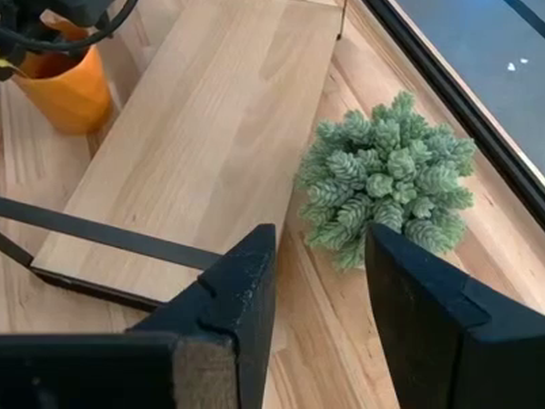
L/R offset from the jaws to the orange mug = Left: 23 cm.
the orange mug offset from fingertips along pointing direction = 33 cm.
